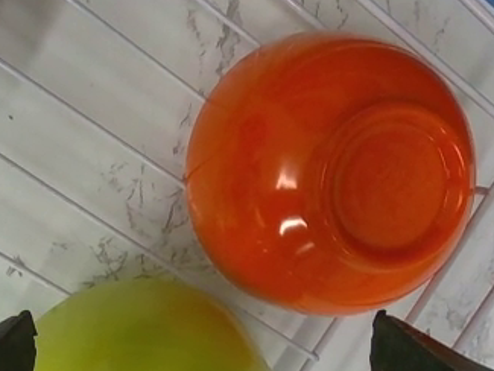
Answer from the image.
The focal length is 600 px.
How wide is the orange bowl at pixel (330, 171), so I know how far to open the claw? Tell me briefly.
Somewhere near 9.8 cm.
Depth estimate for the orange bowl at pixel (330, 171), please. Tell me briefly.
17.9 cm or so.
